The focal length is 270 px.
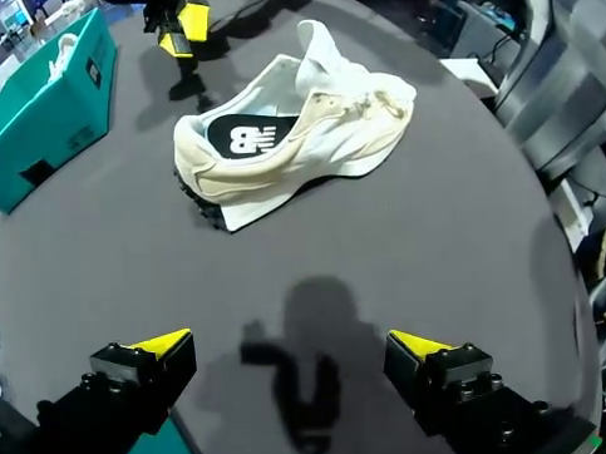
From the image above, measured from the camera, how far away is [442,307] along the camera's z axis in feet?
0.805

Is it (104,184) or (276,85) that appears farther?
(104,184)

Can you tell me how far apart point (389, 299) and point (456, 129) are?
275mm

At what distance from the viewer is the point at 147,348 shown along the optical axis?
70mm

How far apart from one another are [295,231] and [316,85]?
14.4 centimetres

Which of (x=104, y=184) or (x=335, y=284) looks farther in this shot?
(x=104, y=184)

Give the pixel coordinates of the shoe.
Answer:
[292, 128]

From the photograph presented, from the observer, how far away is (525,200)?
297 millimetres

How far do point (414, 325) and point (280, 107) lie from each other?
257 millimetres

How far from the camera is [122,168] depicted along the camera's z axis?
29.8 centimetres

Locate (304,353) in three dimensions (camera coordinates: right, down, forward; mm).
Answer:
(1, 118, 229)

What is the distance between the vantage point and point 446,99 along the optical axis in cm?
35.6

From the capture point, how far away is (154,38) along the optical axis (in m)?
0.431

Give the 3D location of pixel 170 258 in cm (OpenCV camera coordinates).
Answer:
(-14.2, 3.3, 25.7)

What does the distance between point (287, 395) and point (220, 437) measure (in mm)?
87

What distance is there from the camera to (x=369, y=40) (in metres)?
0.409

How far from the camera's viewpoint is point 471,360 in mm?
62

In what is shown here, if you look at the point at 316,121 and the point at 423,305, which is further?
the point at 423,305
